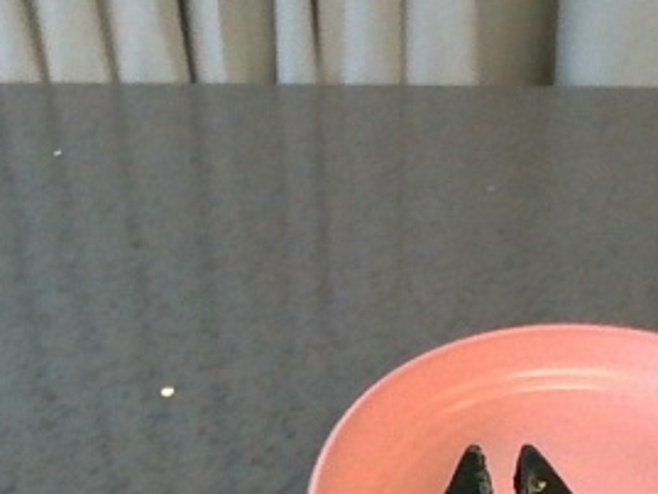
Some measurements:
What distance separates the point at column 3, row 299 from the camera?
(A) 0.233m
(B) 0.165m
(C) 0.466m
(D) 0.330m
C
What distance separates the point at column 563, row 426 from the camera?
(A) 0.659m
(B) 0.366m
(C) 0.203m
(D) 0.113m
B
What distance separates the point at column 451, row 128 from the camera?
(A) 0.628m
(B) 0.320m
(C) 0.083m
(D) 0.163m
A
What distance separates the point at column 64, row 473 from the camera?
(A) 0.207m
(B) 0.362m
B
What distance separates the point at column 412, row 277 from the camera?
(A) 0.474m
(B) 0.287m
A
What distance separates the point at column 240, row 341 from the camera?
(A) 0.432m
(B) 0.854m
A
